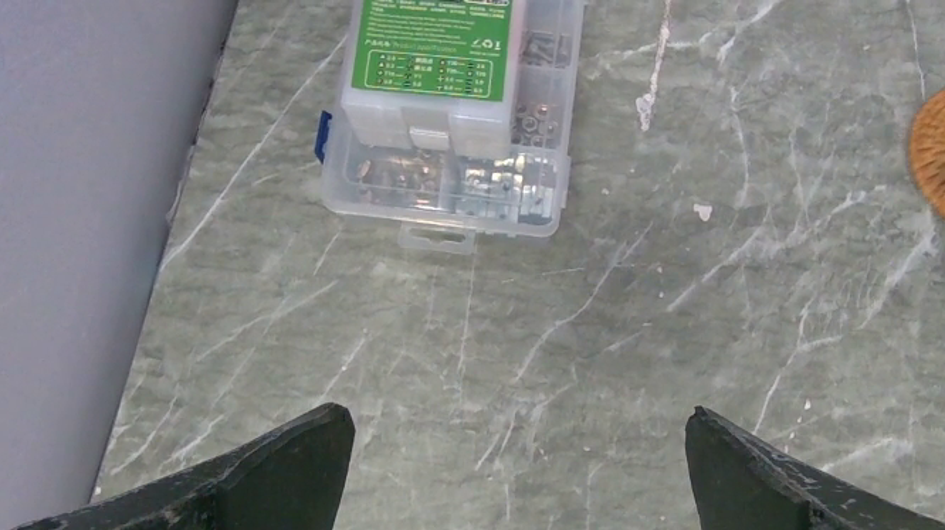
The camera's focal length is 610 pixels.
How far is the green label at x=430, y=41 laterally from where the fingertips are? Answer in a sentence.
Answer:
The lateral move that lines the hand up with the green label at x=430, y=41 is 2.0in left.
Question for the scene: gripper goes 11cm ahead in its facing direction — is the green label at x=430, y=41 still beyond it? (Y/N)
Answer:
Y.
